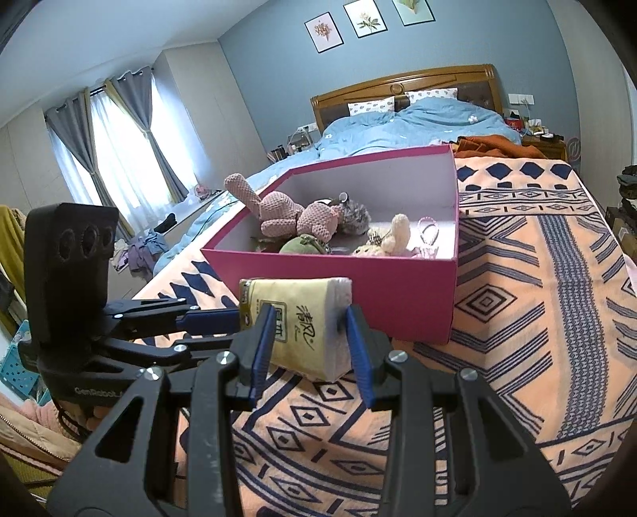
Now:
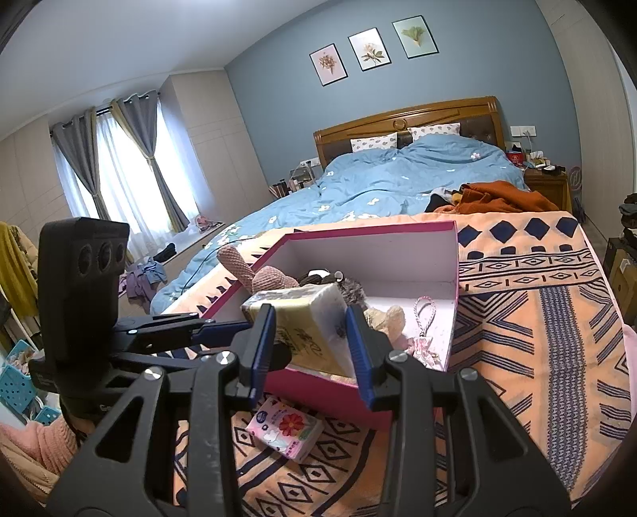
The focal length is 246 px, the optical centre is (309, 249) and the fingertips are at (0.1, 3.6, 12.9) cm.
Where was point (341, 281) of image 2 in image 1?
[346, 201]
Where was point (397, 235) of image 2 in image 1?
[396, 160]
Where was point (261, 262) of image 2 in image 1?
[266, 192]
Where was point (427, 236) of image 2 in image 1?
[425, 160]
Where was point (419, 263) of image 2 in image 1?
[419, 187]
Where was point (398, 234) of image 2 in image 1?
[397, 159]
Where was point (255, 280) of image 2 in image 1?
[262, 203]
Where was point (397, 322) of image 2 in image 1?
[402, 230]
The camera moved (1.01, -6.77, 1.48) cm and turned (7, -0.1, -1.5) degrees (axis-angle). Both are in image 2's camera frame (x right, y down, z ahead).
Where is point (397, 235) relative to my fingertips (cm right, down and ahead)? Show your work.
Match in image 1: (396, 160)
Lens distortion: too large to triangulate
Estimated depth ≈ 32.8 cm
Right of the camera ≈ 12.3 cm
Down from the camera ≈ -2.0 cm
Offset = (right, down, depth) - fingertips = (12.3, -2.0, 32.8) - (0.1, 3.6, 12.9) = (12.2, -5.6, 19.9) cm
Is that point where the fingertips would close? no
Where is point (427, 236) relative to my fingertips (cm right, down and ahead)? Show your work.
Match in image 1: (425, 160)
Lens distortion: too large to triangulate
Estimated depth ≈ 30.3 cm
Right of the camera ≈ 15.9 cm
Down from the camera ≈ -1.7 cm
Offset = (right, down, depth) - fingertips = (15.9, -1.7, 30.3) - (0.1, 3.6, 12.9) = (15.8, -5.3, 17.4) cm
Is that point where the fingertips would close? no
